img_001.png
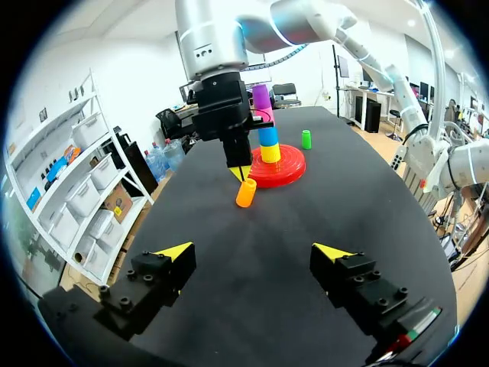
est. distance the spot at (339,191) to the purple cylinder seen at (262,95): 259mm.
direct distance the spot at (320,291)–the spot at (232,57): 336mm.
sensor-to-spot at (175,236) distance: 298mm.
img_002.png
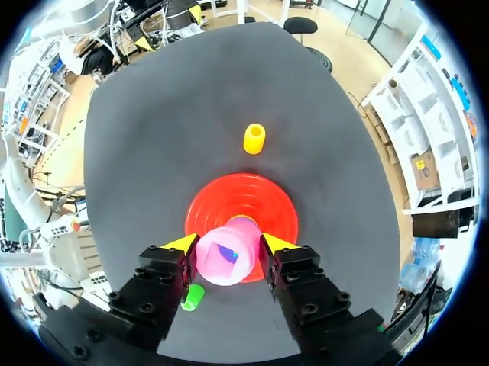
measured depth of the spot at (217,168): 260mm.
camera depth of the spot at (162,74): 313mm.
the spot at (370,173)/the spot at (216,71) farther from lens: The spot at (216,71).
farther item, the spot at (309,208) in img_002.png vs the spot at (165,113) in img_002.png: The spot at (165,113) in img_002.png.
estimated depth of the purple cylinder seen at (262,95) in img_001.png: 298mm.
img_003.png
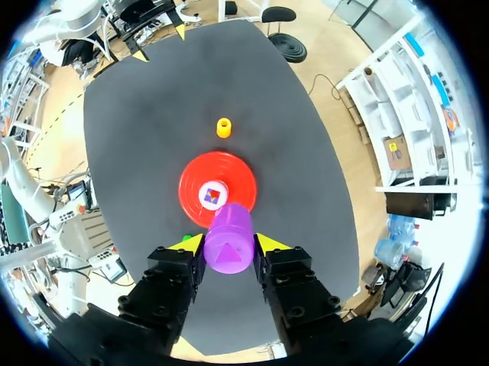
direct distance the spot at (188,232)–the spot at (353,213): 1437mm.
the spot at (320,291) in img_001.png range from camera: 171mm.
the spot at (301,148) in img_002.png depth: 258mm.
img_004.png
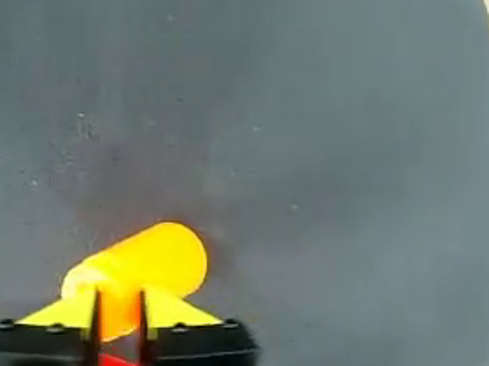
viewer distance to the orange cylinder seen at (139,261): 124mm.
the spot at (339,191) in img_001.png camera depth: 305mm.
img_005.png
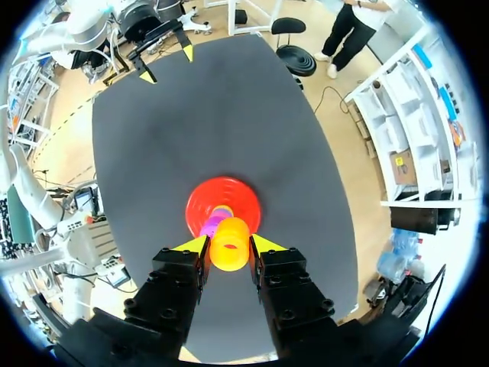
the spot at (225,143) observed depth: 384mm.
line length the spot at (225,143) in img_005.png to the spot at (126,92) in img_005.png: 391mm.
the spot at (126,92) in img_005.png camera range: 388mm.
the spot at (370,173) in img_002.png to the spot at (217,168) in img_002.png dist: 298mm.
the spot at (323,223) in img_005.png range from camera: 374mm.
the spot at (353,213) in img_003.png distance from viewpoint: 1146mm.
